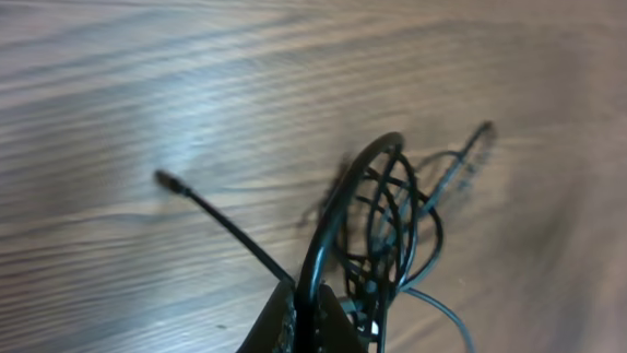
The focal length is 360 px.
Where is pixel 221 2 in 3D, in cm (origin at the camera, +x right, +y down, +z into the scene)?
(-6.3, -11.9, 24.1)

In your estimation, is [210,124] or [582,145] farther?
[582,145]

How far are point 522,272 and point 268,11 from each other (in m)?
0.387

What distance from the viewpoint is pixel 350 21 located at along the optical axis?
28.7 centimetres

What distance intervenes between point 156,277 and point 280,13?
204 mm

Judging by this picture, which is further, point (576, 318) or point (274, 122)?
point (576, 318)

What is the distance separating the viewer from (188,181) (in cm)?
23.8

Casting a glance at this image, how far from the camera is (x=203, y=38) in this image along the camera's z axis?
9.33 inches

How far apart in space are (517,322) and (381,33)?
35.6 cm

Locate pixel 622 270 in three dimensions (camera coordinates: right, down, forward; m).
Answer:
(0.441, 0.134, 0.509)

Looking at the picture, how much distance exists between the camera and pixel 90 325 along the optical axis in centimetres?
21.7

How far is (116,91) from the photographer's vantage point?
0.708 feet

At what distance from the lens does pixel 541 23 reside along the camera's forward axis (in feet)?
1.300

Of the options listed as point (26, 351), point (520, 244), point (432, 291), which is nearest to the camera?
point (26, 351)

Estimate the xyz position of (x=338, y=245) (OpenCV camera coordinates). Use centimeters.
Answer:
(2.0, 5.6, 28.9)

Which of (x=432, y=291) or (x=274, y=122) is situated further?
(x=432, y=291)

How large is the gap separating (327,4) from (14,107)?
218mm

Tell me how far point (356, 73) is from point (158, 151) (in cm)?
16.5

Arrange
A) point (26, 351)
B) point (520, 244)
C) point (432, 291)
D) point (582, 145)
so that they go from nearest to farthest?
point (26, 351) → point (432, 291) → point (520, 244) → point (582, 145)

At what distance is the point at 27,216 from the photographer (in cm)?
20.0

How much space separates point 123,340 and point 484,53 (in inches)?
15.63

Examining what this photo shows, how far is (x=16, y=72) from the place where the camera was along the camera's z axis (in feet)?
0.635

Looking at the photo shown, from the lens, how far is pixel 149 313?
0.232 metres
